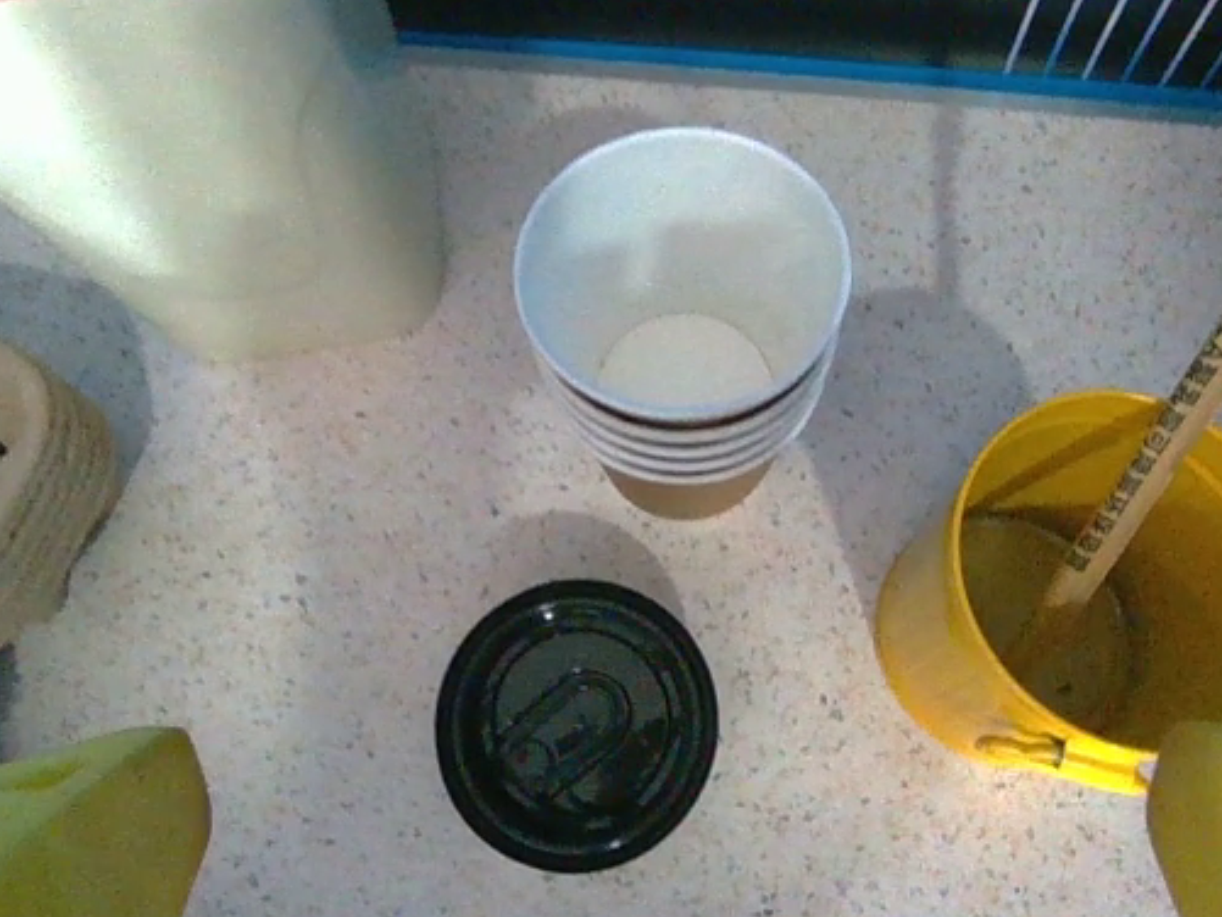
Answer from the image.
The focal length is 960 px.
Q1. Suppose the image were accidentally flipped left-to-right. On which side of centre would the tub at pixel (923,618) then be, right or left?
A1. Left

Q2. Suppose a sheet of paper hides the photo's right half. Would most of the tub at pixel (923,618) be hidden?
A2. Yes

